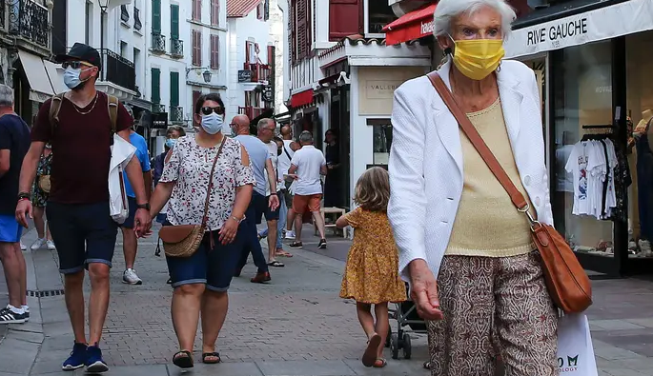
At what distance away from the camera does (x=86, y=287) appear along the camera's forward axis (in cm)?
1264

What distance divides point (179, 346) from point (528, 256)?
14.4 ft

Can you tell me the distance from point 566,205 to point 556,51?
6.79 ft

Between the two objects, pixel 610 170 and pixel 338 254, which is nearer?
pixel 610 170

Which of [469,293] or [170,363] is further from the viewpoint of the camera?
[170,363]

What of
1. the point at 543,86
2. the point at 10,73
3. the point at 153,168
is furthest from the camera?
the point at 10,73

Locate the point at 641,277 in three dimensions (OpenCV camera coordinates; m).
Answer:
(3.72, 1.07, 13.86)

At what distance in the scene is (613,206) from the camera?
13677mm

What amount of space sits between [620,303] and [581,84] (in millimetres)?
4496

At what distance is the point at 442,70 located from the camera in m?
4.25

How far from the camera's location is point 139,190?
7.93 metres

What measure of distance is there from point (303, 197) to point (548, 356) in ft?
46.4

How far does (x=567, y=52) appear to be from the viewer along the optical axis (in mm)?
15645

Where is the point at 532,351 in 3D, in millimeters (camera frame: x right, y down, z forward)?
(675, 539, 3874)

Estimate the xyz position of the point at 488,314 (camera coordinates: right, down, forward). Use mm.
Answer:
(546, 428, 3989)

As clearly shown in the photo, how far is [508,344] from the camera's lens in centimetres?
393

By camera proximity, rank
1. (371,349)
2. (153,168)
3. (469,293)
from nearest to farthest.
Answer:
(469,293) → (371,349) → (153,168)

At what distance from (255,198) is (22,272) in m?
4.66

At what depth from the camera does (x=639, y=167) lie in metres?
14.0

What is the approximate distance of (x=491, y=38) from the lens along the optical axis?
13.3ft

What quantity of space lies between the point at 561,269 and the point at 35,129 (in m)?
4.73

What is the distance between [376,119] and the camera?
23.3m
